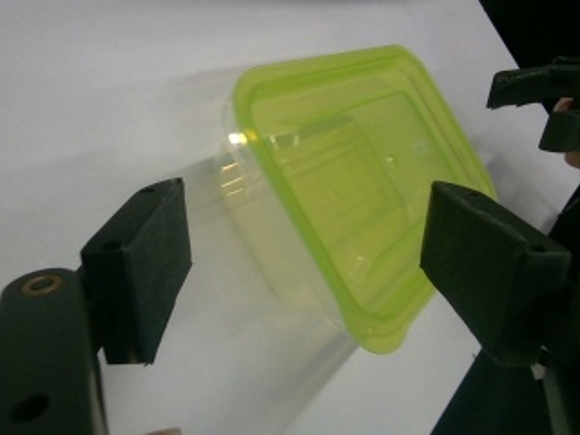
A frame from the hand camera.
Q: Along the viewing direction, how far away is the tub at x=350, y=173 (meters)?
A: 0.229 meters
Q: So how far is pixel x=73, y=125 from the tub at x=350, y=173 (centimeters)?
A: 14.4 centimeters
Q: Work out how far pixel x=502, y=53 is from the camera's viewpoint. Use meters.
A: 0.510 meters
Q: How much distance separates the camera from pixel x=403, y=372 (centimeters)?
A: 20.4 centimeters
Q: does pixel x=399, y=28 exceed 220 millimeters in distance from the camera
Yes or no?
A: Yes
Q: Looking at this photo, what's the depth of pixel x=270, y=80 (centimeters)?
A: 14.4 centimeters
